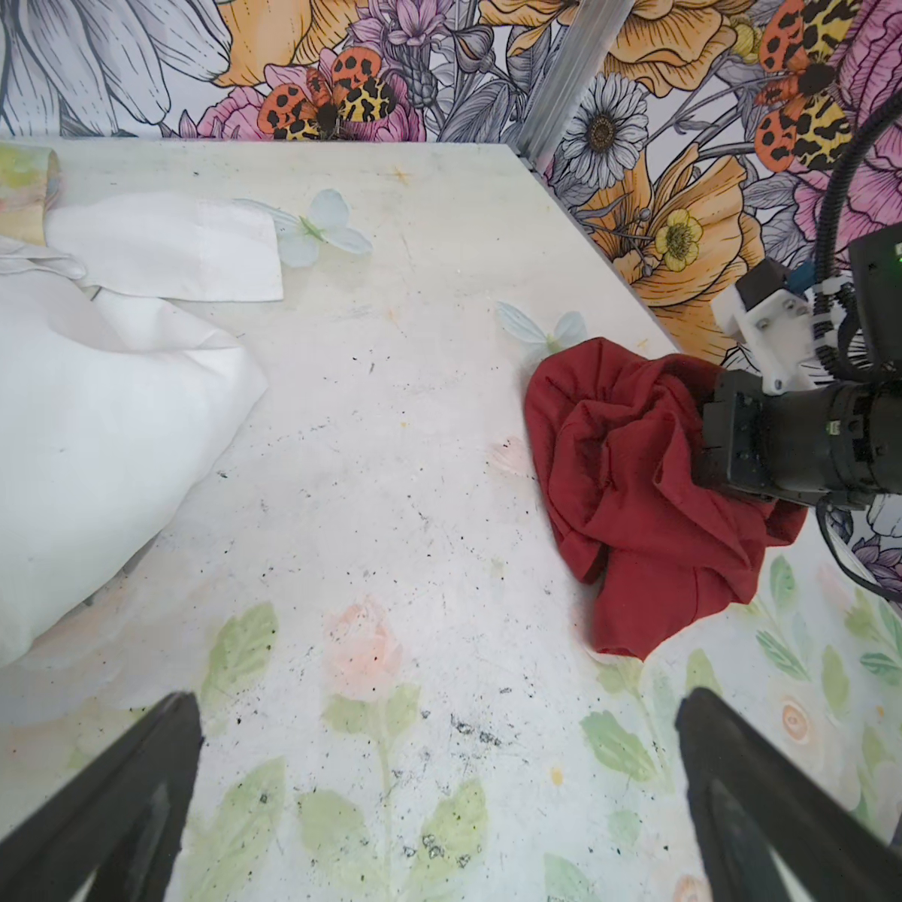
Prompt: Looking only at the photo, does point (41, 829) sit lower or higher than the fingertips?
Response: In the photo, point (41, 829) appears lower than the fingertips.

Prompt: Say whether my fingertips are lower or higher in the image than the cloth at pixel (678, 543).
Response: In the image, the fingertips appear lower than the cloth at pixel (678, 543).

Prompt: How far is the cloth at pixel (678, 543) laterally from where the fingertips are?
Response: The lateral move that lines the hand up with the cloth at pixel (678, 543) is 0.153 m right.

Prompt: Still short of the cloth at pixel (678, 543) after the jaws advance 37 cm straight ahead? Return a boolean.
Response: false

